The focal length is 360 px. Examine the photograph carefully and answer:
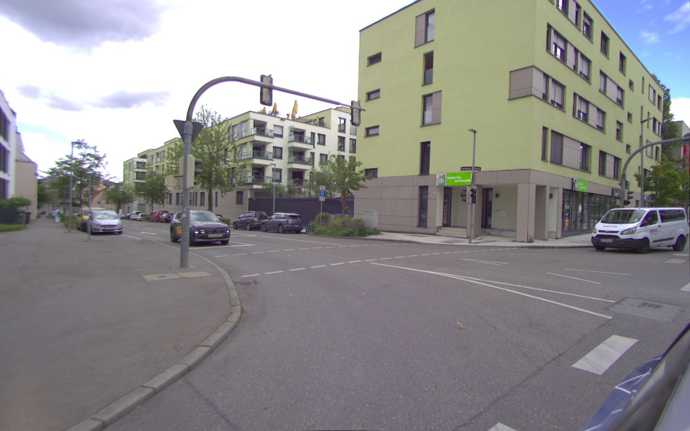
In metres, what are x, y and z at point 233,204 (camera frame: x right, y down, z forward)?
(-14.74, -0.96, 49.13)

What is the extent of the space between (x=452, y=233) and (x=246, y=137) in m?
32.0

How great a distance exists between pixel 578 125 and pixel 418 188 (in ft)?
37.1

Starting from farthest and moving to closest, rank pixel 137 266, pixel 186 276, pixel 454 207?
1. pixel 454 207
2. pixel 137 266
3. pixel 186 276

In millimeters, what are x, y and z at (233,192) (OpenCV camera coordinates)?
(-14770, -2524, 49206)

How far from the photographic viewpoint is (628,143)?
1258 inches

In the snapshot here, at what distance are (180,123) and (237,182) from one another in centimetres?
3414

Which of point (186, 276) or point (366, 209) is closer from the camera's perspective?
point (186, 276)

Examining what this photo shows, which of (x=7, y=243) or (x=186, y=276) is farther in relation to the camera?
(x=7, y=243)

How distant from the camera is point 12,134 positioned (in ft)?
125

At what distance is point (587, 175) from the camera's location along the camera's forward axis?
25233 millimetres

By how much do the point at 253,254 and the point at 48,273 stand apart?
235 inches

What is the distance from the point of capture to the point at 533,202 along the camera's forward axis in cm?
1968

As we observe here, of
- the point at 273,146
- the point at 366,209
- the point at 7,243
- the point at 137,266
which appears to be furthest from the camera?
the point at 273,146

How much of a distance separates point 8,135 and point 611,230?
51.8m

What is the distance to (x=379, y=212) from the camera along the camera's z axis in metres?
28.2

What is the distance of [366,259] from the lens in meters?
11.7

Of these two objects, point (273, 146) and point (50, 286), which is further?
point (273, 146)

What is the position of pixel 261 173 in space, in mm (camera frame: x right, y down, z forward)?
(-10530, -4882, 47759)

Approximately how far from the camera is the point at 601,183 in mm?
27309

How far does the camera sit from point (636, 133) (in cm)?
3361

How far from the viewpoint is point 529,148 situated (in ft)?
64.9

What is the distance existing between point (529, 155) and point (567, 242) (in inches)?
194
